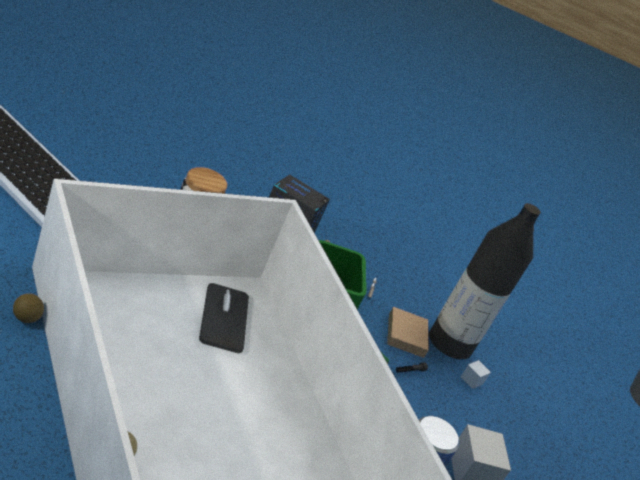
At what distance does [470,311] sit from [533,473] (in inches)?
11.30

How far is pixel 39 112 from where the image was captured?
5.713ft

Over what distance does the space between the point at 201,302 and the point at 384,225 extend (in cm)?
55.3

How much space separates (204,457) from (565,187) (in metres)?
1.510

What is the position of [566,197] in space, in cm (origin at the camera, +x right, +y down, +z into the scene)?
(65.0, -11.2, 235.0)

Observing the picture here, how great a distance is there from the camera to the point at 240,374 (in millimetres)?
1361

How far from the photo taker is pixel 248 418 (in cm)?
129.5

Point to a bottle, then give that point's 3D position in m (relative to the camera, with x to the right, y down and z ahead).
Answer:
(485,285), at (0.281, 0.077, 1.513)

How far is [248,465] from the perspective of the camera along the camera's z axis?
1.225 m

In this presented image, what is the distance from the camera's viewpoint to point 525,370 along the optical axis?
1.653 m

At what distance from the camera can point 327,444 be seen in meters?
1.312

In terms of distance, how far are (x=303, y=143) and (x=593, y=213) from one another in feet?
2.692

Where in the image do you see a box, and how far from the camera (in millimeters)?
[408,332], 1578 millimeters

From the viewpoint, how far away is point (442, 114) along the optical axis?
2490mm

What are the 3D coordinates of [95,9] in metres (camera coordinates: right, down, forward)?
(-0.555, -0.570, 2.204)

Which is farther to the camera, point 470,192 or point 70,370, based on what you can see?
point 470,192

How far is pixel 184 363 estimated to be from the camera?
1.336m

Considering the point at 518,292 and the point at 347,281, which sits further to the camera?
the point at 518,292

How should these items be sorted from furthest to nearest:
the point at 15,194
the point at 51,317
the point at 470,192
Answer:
the point at 470,192 → the point at 15,194 → the point at 51,317
